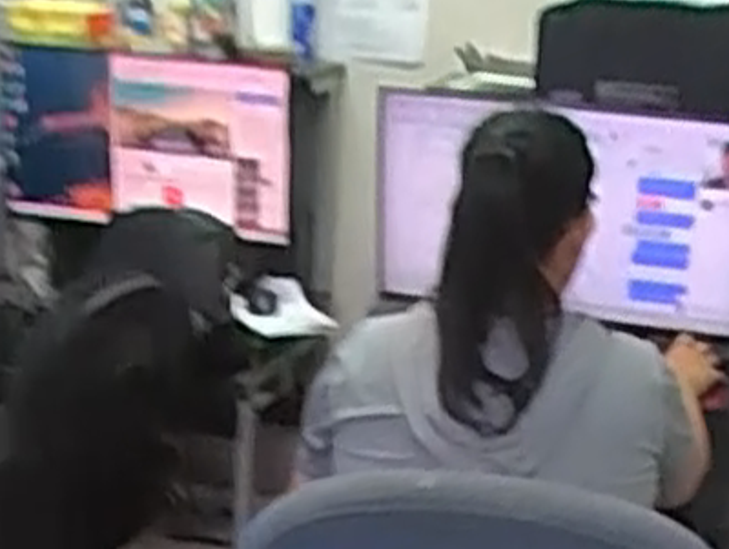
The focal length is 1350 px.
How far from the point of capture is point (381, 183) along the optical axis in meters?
2.146

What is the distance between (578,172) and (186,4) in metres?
1.157

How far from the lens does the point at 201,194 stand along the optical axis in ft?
7.301

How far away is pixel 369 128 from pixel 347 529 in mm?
1084

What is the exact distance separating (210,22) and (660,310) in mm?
966

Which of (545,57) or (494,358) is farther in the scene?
(545,57)

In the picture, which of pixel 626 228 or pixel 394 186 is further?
pixel 394 186

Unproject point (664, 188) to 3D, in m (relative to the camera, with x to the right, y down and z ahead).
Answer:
(0.425, -0.122, 1.894)

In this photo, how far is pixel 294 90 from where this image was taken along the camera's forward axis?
2234 mm

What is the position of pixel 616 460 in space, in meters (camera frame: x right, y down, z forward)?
(0.272, 0.201, 1.436)

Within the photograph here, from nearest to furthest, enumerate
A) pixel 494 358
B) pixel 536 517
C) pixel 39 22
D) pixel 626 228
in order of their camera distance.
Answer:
pixel 536 517 < pixel 494 358 < pixel 626 228 < pixel 39 22

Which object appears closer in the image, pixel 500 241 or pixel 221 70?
pixel 500 241

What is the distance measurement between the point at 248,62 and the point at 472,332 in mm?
969

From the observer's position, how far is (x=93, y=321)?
2.033m

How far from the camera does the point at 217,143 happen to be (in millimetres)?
2271

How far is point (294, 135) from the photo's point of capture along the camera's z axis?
226.1 cm

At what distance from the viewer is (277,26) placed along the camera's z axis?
7.862ft

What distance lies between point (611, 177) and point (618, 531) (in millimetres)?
800

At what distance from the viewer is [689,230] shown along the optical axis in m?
1.929

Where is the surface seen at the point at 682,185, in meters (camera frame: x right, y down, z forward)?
(0.449, -0.127, 1.885)

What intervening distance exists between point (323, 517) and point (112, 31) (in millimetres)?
1390

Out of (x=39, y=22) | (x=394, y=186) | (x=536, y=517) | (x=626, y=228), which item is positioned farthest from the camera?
(x=39, y=22)

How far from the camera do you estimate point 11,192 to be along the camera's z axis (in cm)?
251.0
